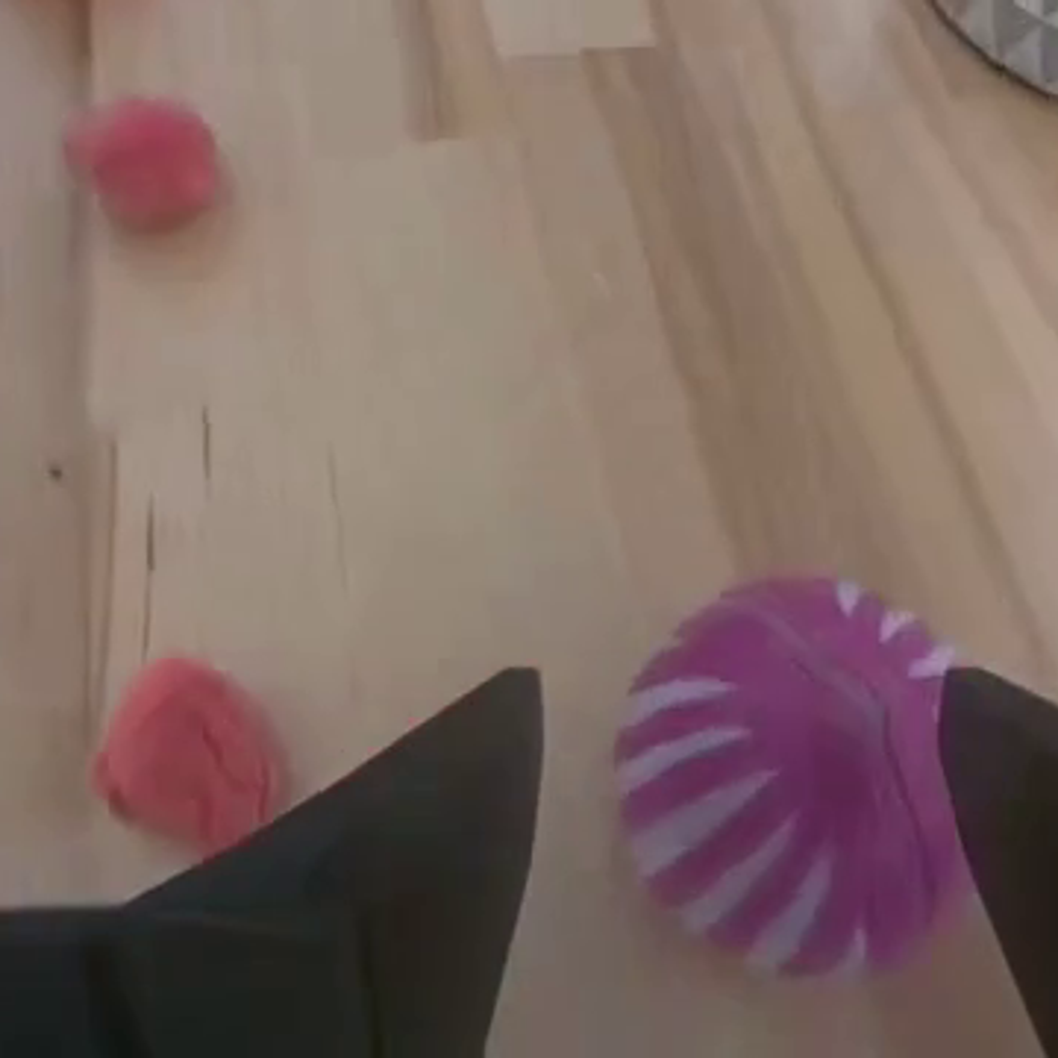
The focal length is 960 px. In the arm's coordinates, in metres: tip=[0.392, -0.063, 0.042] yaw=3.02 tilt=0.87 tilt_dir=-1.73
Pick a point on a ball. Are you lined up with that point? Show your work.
Ball: pixel (786, 809)
Where the gripper would land if lowered vertically: (736, 749)
Gap right in the picture ≈ 0.006 m
Gap up in the picture ≈ -0.007 m
Picture right, in the arm's axes = (cos(yaw), sin(yaw)) = (cos(3.02), sin(3.02)) = (-0.993, 0.121)
Picture up, in the arm's axes = (-sin(yaw), cos(yaw)) = (-0.121, -0.993)
Move = gap right × picture right + gap up × picture up = 0.006 × (-0.993, 0.121) + (-0.007) × (-0.121, -0.993) = (-0.005, 0.008) m
Target = tip + move = (0.392, -0.063) + (-0.005, 0.008) = (0.387, -0.055) m
Distance to move = √((-0.005)² + 0.008²) = 0.009 m
Lined up (within 0.02 m)? 0.009 < 0.02, so yes
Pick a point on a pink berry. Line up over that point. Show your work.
Pink berry: pixel (139, 145)
Where the gripper would land if lowered vertically: (736, 749)
Gap right in the picture ≈ -0.116 m
Gap up in the picture ≈ 0.126 m
Picture right, in the arm's axes = (cos(yaw), sin(yaw)) = (cos(3.02), sin(3.02)) = (-0.993, 0.121)
Picture up, in the arm's axes = (-sin(yaw), cos(yaw)) = (-0.121, -0.993)
Move = gap right × picture right + gap up × picture up = -0.116 × (-0.993, 0.121) + 0.126 × (-0.121, -0.993) = (0.100, -0.139) m
Target = tip + move = (0.392, -0.063) + (0.100, -0.139) = (0.492, -0.202) m
Distance to move = √(0.100² + (-0.139)²) = 0.171 m
Already lined up (within 0.02 m)? 0.171 ≥ 0.02, so no
